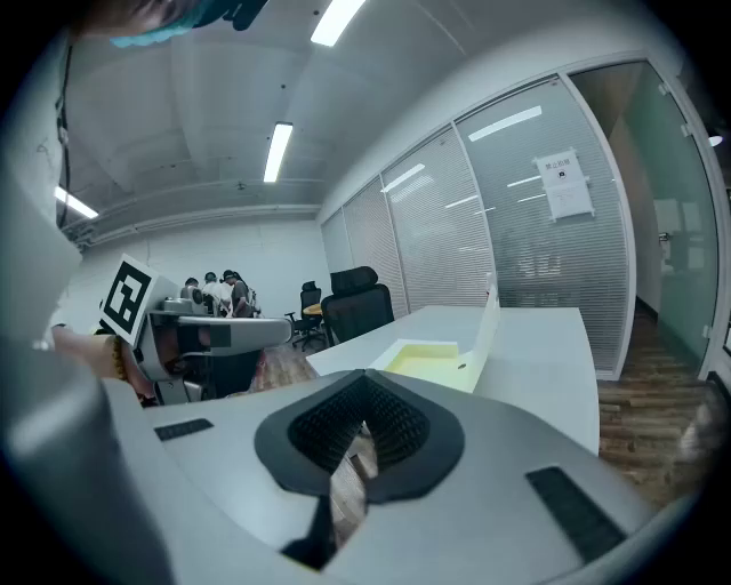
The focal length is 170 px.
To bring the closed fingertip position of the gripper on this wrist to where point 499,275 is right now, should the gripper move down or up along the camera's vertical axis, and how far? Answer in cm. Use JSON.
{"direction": "up", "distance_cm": 16.0}

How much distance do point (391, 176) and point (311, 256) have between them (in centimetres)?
254.4

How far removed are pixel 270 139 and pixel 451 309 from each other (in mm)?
3560

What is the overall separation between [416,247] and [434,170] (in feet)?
2.739

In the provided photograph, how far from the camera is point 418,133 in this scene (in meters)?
1.481

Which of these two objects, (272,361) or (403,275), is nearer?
(403,275)

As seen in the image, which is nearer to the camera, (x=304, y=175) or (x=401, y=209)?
(x=401, y=209)

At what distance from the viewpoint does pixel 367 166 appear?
2216 millimetres

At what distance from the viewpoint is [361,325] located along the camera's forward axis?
1124 millimetres

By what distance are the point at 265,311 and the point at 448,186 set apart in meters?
3.686

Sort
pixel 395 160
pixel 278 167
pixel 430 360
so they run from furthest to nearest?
pixel 278 167
pixel 395 160
pixel 430 360

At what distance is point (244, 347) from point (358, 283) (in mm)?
1066

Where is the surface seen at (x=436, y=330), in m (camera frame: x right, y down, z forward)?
(0.344, 0.210, 0.821)

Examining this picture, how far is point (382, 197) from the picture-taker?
213.7 cm

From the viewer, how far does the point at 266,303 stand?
10.725ft

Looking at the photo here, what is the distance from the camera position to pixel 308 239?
3815 mm

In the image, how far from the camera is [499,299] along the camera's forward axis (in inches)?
50.14

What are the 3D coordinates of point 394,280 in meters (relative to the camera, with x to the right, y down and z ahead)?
(0.351, -0.110, 2.272)

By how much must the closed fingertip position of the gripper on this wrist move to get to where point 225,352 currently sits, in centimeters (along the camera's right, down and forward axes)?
(-11.1, 0.0, 0.9)

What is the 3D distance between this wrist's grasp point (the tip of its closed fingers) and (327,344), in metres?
2.997

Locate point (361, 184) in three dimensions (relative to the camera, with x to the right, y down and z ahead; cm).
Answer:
(-9.9, -156.8, 237.7)

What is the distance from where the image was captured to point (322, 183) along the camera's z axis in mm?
3356

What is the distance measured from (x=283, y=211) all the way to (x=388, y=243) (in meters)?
2.443

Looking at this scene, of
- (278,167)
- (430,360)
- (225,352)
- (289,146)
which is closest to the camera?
(225,352)

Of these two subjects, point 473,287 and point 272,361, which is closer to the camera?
point 473,287

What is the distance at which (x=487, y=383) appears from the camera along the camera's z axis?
38.2 centimetres

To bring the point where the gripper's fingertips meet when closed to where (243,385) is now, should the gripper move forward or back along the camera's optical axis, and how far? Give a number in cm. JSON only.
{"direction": "forward", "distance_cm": 3.7}
